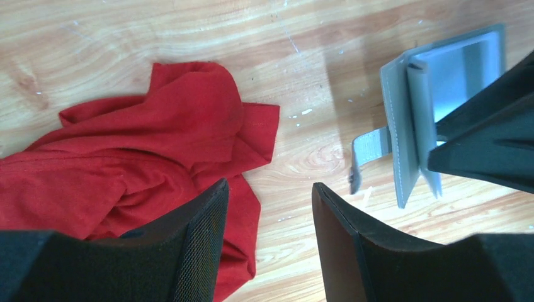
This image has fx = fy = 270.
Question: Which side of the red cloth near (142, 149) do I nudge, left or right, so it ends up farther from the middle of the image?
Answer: Right.

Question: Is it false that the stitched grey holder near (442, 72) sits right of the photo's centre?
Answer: No.

